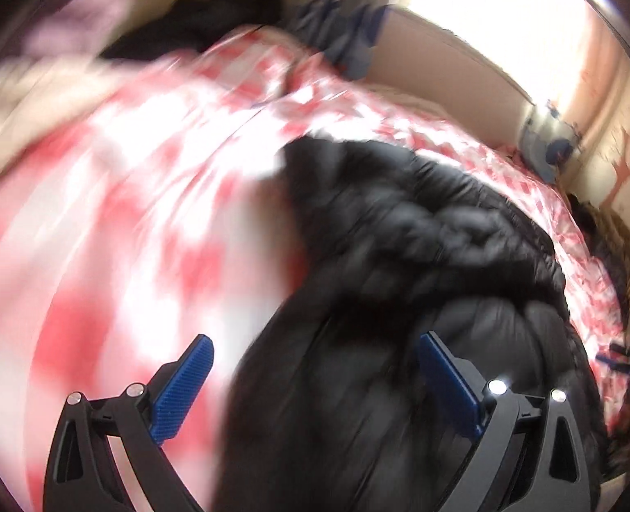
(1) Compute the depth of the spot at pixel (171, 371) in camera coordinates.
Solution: 73mm
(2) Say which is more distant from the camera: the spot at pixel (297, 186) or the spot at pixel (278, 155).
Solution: the spot at pixel (278, 155)
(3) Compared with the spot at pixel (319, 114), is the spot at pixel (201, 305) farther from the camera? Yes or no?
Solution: no
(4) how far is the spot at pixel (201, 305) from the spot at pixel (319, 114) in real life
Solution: 495mm
